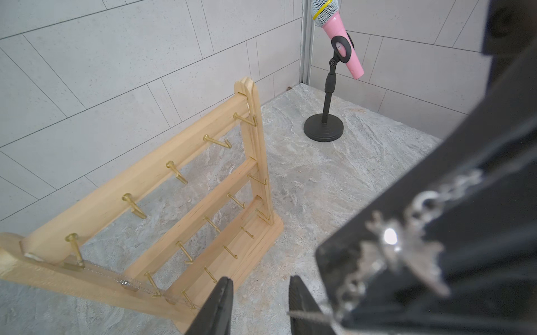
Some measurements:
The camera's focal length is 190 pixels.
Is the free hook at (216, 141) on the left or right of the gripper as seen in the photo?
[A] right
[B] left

B

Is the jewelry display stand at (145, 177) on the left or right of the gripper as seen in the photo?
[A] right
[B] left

B

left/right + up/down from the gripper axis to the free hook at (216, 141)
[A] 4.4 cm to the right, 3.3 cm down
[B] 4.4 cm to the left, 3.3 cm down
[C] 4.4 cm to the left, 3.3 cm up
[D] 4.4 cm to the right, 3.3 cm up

C

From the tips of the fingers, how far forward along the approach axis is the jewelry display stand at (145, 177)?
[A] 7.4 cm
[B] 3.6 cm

A

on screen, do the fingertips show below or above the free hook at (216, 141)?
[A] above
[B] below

B

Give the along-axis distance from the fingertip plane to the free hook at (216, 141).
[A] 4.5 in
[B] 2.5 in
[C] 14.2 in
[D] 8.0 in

A

